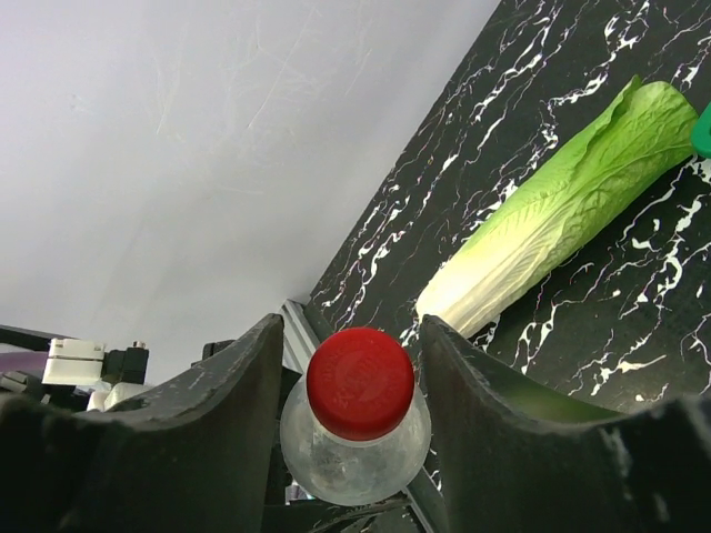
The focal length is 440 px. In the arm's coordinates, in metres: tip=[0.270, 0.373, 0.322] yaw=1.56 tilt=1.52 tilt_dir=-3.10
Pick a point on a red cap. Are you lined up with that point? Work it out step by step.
Red cap: pixel (359, 374)
Where the gripper would land if lowered straight down: (659, 459)
Gap right in the picture ≈ 0.012 m (measured parallel to the ground, though from here the point appears left of the landing spot)
Gap up in the picture ≈ -0.024 m (measured parallel to the ground, though from here the point appears above the landing spot)
Picture right, in the arm's axes = (cos(yaw), sin(yaw)) = (cos(1.56), sin(1.56)) = (0.011, 1.000)
Picture up, in the arm's axes = (-sin(yaw), cos(yaw)) = (-1.000, 0.011)
Move = gap right × picture right + gap up × picture up = 0.012 × (0.011, 1.000) + (-0.024) × (-1.000, 0.011) = (0.024, 0.012) m
New position = tip + move = (0.270, 0.373) + (0.024, 0.012) = (0.294, 0.385) m
Length of the move = √(0.024² + 0.012²) = 0.027 m
Lined up (within 0.02 m)? 0.027 ≥ 0.02, so no
